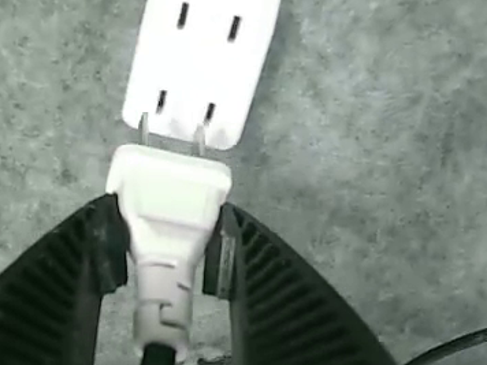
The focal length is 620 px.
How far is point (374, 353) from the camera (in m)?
0.09
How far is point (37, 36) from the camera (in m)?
0.17
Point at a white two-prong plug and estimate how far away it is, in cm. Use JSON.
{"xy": [164, 190], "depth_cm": 12.8}
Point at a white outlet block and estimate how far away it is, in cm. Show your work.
Position in the image: (209, 47)
Edge pixels: (145, 3), (271, 36)
Span in the image = √((271 − 145)² + (36 − 3)²) = 130 px
Actual span ≈ 2.9 cm
Depth = focal length × actual span / span in the image = 620 × 2.9 / 130 = 13.8 cm
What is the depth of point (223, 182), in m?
0.13
